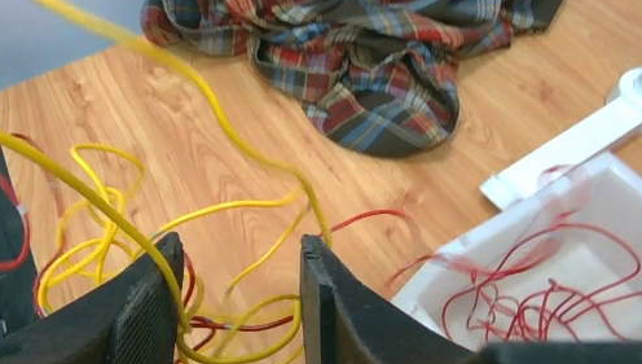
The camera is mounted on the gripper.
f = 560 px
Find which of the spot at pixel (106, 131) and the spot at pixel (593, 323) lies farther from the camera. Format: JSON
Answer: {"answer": "spot at pixel (106, 131)"}
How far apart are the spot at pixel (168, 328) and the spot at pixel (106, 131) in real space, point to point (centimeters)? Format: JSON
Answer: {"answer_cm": 42.6}
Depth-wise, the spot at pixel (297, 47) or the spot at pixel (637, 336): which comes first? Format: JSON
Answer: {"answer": "spot at pixel (637, 336)"}
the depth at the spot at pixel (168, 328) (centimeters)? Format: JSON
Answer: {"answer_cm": 12.1}
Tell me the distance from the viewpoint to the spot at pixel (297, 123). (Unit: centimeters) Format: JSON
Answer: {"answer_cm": 50.6}
